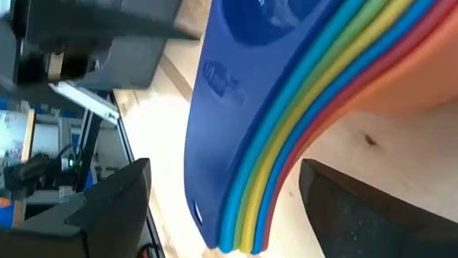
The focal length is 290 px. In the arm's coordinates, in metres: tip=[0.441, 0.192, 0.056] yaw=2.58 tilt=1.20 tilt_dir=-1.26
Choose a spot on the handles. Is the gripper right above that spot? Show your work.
Handles: at (267, 156)
Spot straight below the gripper: (229, 171)
Offset right in the picture ~ 0.029 m
Offset up in the picture ~ 0.001 m
Picture right, in the arm's axes = (cos(yaw), sin(yaw)) = (cos(2.58), sin(2.58)) = (-0.846, 0.533)
Picture up, in the arm's axes = (-sin(yaw), cos(yaw)) = (-0.533, -0.846)
Move = offset right * picture right + offset up * picture up = 0.029 * (-0.846, 0.533) + 0.001 * (-0.533, -0.846) = (-0.025, 0.015) m
Target = tip + move = (0.441, 0.192) + (-0.025, 0.015) = (0.416, 0.207) m
Distance to move = sqrt((-0.025)**2 + 0.015**2) = 0.029 m
Lined up (within 0.02 m)? 0.029 >= 0.02, so no
